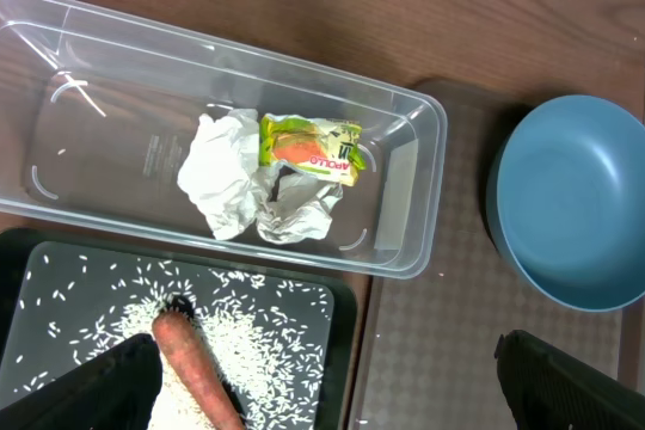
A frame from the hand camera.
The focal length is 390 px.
Input: Which way must you shift to be aligned with the black tray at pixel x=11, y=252: left or right?
Output: left
Input: Is the carrot at pixel x=178, y=341 leftward or rightward of the gripper?
Output: left
Input: I want to know how far the black tray is from the camera. I need it in mm. Just the number.
Output: 290
Input: What's the approach-axis offset to the carrot at pixel x=178, y=341 from the fingertips (mm)? Just the number.
Output: 150
